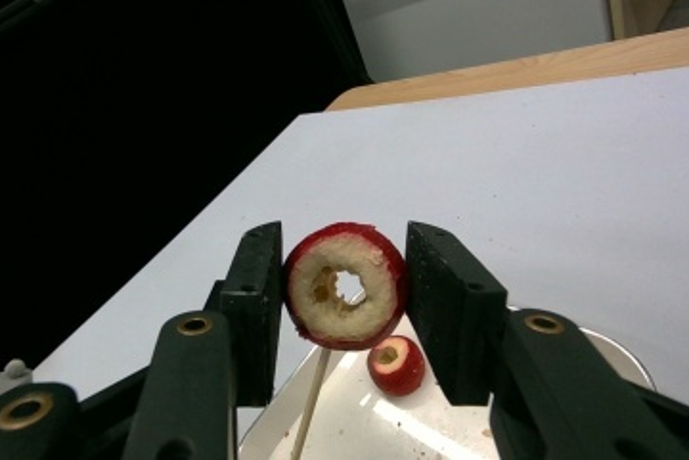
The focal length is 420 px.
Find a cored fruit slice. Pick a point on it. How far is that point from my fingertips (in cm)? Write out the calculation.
Where the fingertips would meet: at (342, 253), depth ~ 11.2 cm
Cored fruit slice: at (347, 248), depth ~ 8.1 cm
Ahead = object depth - fingertip depth = 8.1 - 11.2 = -3.1 cm
Right of the fingertips ~ -0.1 cm
Down from the fingertips ~ -0.3 cm
Distance = sqrt(ahead**2 + right**2 + down**2) = sqrt((-3.1)**2 + (-0.1)**2 + (-0.3)**2) = 3.1 cm
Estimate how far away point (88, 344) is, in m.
0.438
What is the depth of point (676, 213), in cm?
20.7
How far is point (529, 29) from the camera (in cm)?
117.1
